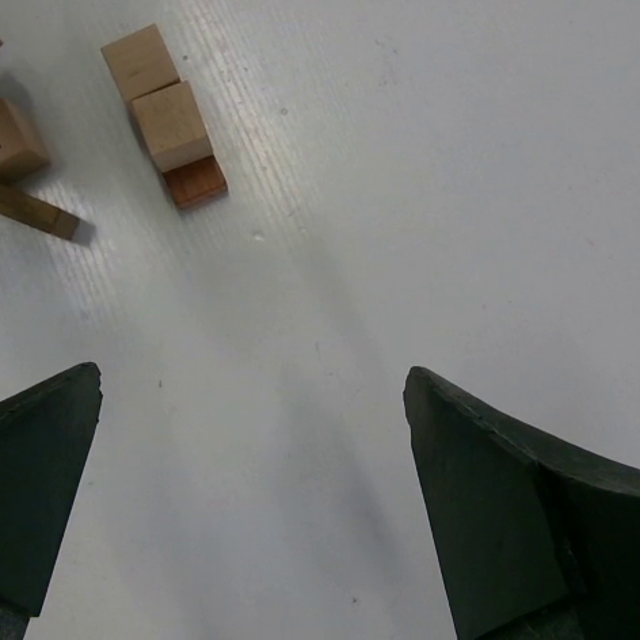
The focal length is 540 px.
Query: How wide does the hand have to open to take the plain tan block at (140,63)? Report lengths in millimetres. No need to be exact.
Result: 29
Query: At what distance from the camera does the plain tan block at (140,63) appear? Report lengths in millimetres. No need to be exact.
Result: 255
